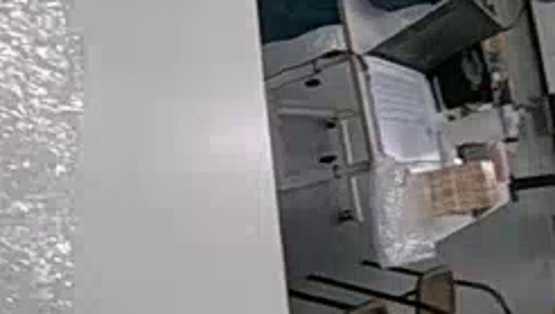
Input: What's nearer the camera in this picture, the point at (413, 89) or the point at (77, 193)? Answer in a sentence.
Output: That's the point at (77, 193).
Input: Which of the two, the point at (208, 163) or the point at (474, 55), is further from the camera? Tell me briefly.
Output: The point at (474, 55), I'd say.
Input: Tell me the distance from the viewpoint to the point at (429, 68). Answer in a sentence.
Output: It's about 134.9 cm away.
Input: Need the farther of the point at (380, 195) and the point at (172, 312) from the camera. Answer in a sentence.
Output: I think the point at (380, 195).
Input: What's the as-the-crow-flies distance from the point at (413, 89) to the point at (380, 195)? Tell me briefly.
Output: Just about 39.3 cm.
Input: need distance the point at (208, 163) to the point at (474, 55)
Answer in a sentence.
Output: It's about 119.7 cm.
